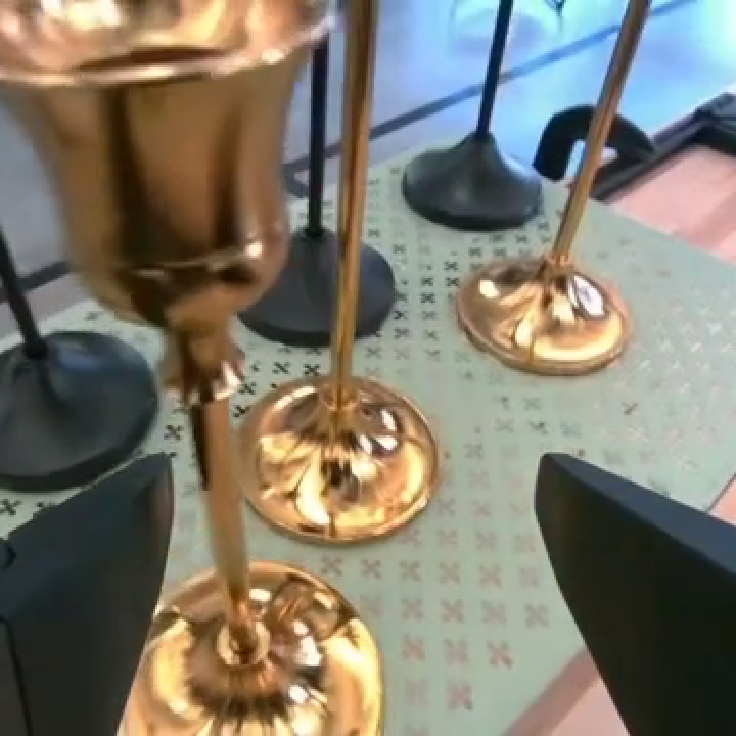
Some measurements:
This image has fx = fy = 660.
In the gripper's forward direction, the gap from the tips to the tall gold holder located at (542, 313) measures 6.3 inches.
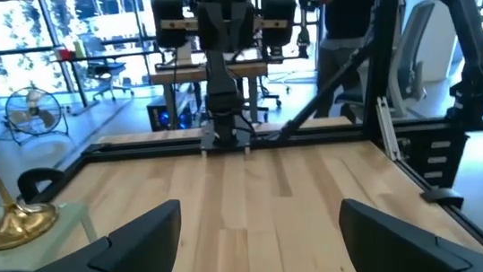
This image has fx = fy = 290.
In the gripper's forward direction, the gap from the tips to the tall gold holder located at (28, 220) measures 6.3 inches.
